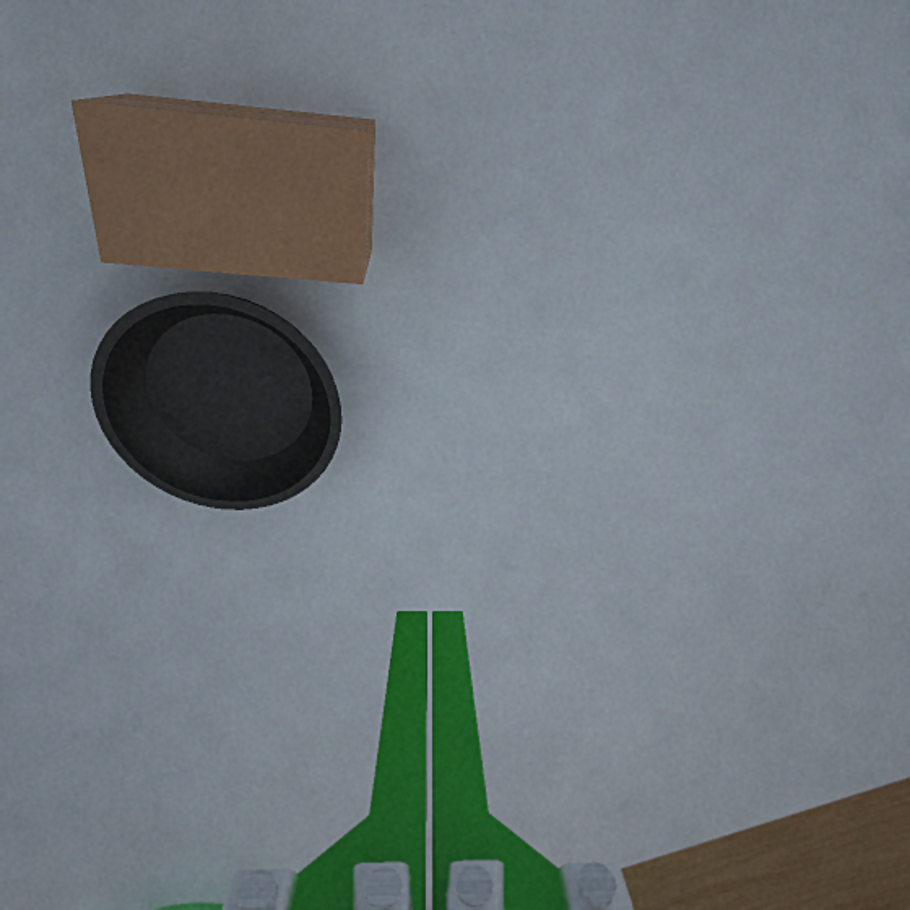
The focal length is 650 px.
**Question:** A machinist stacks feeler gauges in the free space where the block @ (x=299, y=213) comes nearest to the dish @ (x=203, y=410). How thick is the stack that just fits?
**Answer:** 0.009 m

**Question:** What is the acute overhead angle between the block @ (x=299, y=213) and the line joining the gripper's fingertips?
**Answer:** 4 deg

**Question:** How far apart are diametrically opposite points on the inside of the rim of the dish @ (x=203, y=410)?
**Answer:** 0.056 m

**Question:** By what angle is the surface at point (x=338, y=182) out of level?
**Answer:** 0 deg

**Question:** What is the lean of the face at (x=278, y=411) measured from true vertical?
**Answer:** 90 deg

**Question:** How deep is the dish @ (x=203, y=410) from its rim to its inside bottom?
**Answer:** 0.011 m

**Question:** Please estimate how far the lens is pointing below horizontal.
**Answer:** 58 deg

